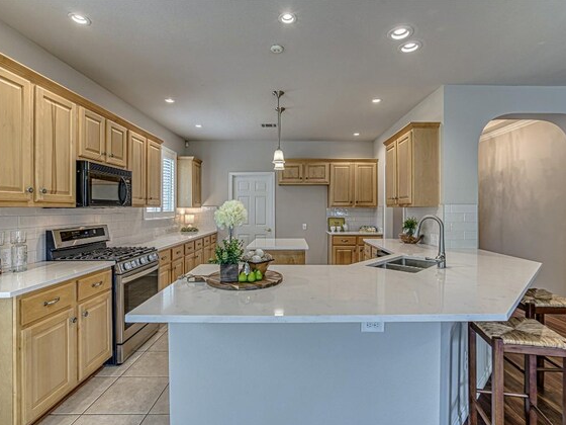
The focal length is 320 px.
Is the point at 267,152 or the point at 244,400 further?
the point at 267,152

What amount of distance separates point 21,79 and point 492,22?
3.37 m

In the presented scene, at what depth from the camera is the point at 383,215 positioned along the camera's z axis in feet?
19.5

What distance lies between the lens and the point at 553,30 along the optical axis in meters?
2.38

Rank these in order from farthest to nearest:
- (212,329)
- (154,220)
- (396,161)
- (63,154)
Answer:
(154,220)
(396,161)
(63,154)
(212,329)

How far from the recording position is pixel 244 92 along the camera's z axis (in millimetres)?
3787

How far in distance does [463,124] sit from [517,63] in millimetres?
739

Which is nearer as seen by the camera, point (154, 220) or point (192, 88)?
point (192, 88)

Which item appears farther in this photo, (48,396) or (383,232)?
(383,232)

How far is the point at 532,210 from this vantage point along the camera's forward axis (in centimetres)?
461

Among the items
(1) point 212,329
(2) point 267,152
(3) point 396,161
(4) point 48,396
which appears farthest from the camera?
(2) point 267,152

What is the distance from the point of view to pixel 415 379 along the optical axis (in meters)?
1.69

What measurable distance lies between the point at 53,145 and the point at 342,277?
243cm

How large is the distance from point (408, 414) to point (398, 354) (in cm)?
34

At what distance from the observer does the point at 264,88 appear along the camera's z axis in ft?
12.0

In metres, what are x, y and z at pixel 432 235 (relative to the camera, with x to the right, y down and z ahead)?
(1.87, 0.28, 3.88)

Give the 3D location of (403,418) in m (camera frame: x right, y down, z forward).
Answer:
(0.66, 1.12, 1.70)

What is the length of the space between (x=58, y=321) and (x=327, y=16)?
9.29ft

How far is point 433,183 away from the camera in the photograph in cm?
362

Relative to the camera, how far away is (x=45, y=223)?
2849 mm

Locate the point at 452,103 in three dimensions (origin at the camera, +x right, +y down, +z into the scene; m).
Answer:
(1.91, -1.22, 3.49)

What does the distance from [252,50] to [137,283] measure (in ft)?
8.03

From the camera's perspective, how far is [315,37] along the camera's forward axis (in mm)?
2527
